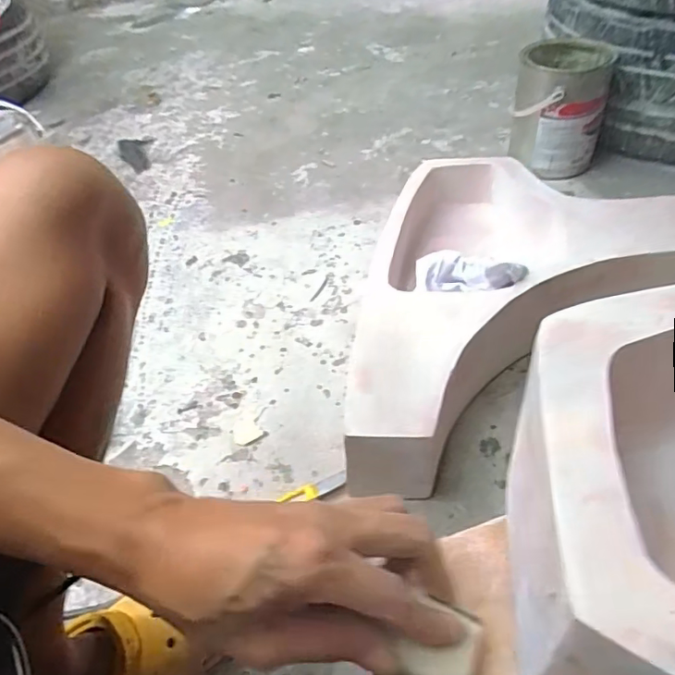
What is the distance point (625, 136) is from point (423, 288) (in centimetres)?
68.2

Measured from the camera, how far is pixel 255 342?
0.844 m

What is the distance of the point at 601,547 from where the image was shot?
7.35 inches

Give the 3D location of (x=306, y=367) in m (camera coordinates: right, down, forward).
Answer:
(-0.045, 0.044, 0.799)

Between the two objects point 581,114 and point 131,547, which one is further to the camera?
point 581,114

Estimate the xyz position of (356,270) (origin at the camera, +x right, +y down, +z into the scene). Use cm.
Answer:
(3.3, -11.7, 95.3)

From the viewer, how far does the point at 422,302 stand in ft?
2.206

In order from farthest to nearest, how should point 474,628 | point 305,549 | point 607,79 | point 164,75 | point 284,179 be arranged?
1. point 164,75
2. point 284,179
3. point 607,79
4. point 474,628
5. point 305,549

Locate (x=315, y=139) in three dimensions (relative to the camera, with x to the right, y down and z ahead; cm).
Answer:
(-5.3, -48.3, 132.8)

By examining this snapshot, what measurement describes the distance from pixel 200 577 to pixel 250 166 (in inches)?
46.14

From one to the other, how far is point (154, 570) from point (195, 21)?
100.46 inches

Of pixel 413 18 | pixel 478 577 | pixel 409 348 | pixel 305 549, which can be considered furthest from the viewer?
pixel 413 18

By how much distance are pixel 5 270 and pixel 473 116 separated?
4.059ft

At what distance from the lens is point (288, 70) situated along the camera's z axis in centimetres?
168.9

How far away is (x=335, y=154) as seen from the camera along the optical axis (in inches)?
49.53

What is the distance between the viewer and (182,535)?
0.250 m

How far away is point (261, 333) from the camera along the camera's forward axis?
85.5 cm

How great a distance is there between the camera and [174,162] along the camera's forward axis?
131.0 centimetres

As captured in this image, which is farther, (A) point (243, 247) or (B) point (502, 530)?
(A) point (243, 247)

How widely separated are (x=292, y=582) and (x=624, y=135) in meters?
1.152

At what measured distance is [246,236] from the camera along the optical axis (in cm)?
105.1

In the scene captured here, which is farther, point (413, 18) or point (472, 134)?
point (413, 18)

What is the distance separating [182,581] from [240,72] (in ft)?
5.730
